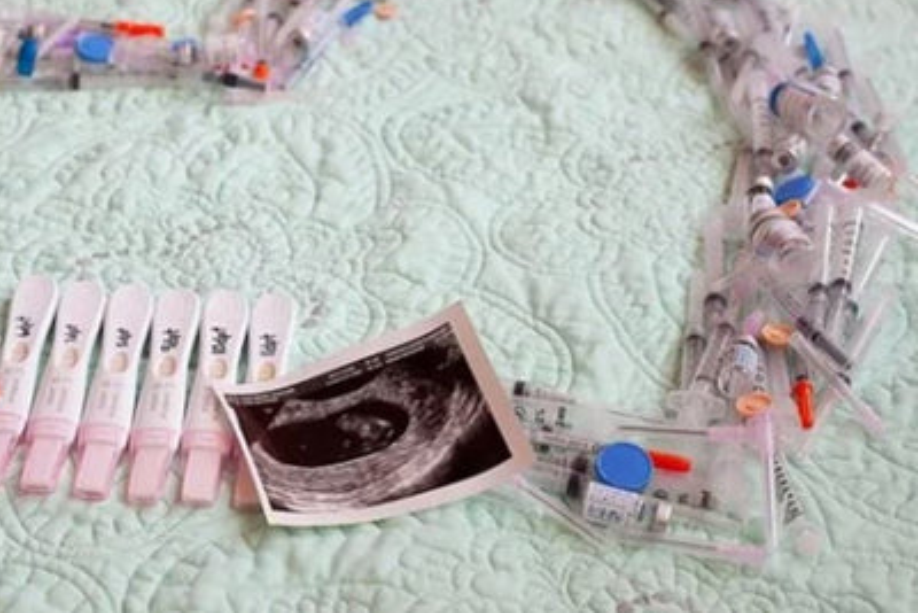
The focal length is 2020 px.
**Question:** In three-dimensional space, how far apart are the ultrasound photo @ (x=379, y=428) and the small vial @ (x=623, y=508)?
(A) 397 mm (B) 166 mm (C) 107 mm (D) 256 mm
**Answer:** C

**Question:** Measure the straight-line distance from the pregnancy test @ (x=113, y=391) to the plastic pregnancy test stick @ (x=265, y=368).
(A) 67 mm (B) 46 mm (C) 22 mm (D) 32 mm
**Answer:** A

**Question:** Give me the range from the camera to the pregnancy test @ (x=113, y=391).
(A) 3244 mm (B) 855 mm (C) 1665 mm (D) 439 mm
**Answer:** B

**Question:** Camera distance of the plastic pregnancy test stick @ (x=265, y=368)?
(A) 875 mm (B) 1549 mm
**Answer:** A

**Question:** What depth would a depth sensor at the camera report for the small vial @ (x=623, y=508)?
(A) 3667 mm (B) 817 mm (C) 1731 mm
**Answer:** B

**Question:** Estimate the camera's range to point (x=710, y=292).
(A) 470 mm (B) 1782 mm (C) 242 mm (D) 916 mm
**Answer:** D

